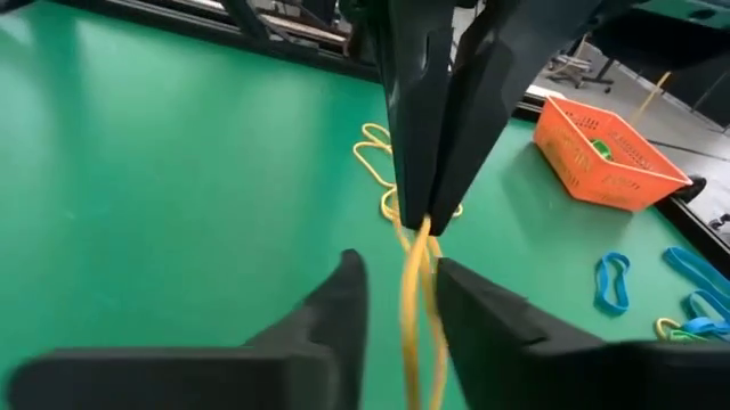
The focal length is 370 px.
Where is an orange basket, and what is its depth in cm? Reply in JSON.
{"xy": [627, 182], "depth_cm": 37.4}
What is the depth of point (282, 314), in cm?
6.8
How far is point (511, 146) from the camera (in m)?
0.45
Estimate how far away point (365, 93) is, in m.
0.44
